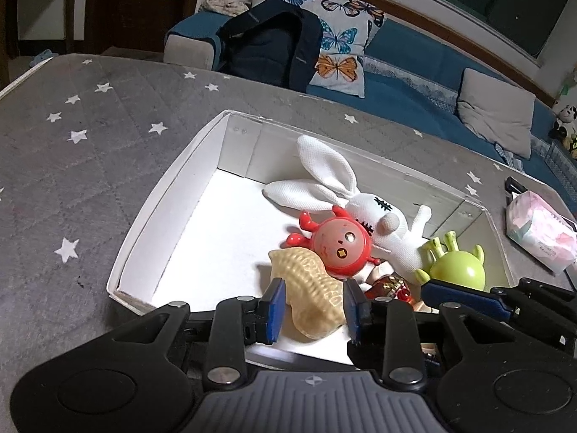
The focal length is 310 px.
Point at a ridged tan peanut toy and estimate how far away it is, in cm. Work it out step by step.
Position in the image: (314, 293)
Edges: (291, 247), (332, 332)
Span in the image = √((332 - 291)² + (332 - 247)²) = 94 px
Physical span ≈ 6.3 cm
Depth = focal length × physical span / span in the image = 310 × 6.3 / 94 = 20.8 cm
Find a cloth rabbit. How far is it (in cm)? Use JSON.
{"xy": [335, 185], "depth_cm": 27.6}
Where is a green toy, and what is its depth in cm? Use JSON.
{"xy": [456, 266], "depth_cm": 22.7}
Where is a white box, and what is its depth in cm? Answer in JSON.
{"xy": [199, 241], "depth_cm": 23.8}
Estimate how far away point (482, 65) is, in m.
1.671
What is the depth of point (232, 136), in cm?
26.8
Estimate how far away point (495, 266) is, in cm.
25.6
